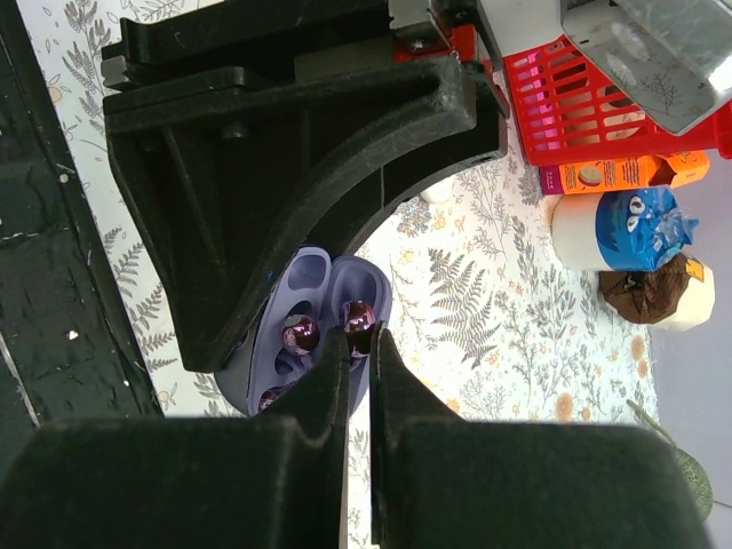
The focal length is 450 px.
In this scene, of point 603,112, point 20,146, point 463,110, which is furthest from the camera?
point 603,112

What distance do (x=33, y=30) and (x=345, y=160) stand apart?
34.2cm

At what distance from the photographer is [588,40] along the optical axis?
0.108 m

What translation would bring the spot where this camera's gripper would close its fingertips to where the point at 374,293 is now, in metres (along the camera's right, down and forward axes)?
(0.004, -0.014, 0.003)

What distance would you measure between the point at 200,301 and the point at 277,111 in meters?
0.065

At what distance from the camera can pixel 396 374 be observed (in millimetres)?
101

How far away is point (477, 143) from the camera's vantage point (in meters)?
0.141

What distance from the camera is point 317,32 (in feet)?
0.331

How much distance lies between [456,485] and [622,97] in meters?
0.511

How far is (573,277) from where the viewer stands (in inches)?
24.87

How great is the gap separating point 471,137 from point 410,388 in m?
0.086

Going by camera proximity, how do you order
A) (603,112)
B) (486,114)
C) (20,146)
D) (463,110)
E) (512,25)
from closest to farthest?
(463,110) → (512,25) → (486,114) → (20,146) → (603,112)

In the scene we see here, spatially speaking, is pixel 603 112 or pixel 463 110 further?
pixel 603 112

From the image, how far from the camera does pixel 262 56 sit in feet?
0.365

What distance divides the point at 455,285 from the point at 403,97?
0.433 m

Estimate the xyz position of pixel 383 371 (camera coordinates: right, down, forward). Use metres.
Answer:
(0.004, 0.021, 0.103)

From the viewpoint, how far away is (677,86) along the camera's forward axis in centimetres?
8.9

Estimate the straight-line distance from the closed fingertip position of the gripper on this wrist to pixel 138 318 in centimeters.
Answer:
26.3

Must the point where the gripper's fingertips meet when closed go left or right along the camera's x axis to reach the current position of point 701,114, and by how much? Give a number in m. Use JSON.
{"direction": "right", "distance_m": 0.069}

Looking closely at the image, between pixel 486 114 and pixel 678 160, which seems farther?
pixel 678 160

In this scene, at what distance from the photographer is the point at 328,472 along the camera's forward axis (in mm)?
67

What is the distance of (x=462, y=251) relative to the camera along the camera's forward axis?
0.520 meters

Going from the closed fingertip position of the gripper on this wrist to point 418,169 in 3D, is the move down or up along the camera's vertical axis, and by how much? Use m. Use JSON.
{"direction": "up", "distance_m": 0.055}

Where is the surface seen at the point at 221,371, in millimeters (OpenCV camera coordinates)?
(-49, 31, 151)

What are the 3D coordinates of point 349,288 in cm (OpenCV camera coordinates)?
(-0.6, 0.3, 15.6)

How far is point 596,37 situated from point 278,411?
10.8cm

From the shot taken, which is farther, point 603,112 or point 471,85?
point 603,112
